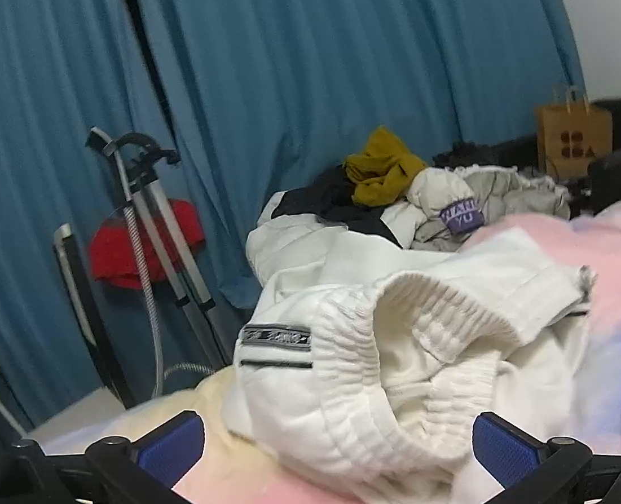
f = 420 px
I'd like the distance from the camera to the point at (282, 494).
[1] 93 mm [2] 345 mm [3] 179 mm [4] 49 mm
2
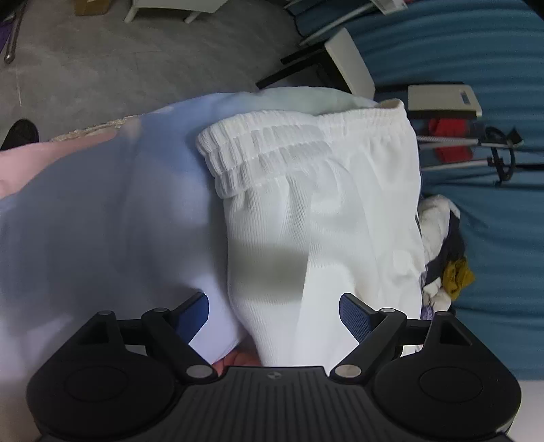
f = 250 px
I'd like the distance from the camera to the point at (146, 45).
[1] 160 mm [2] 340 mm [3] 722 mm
3
